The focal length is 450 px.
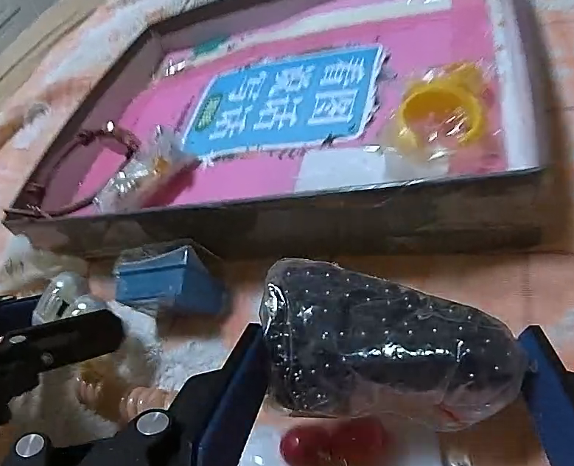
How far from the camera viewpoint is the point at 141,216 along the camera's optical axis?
186 millimetres

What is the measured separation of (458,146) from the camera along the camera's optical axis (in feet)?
0.54

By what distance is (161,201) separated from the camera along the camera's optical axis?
0.815 feet

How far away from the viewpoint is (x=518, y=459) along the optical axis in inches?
4.23

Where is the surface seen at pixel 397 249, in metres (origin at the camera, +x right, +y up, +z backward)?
(0.041, -0.006, -0.164)

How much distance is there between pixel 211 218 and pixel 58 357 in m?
0.08

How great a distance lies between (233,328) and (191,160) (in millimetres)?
107

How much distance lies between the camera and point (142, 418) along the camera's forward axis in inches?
3.17

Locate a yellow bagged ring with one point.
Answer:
[443,113]

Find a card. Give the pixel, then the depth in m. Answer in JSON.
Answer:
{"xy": [334, 444], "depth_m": 0.125}

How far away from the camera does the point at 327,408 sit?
0.11 metres

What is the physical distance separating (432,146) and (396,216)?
0.04m

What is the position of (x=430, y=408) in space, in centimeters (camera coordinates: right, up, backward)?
(3.3, -4.3, -9.9)

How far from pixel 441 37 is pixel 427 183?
0.520 feet

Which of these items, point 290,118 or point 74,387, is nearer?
point 74,387

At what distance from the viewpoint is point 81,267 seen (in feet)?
0.82

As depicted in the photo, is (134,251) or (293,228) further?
(134,251)

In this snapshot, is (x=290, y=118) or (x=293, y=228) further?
(x=290, y=118)

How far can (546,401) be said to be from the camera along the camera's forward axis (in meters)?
0.08
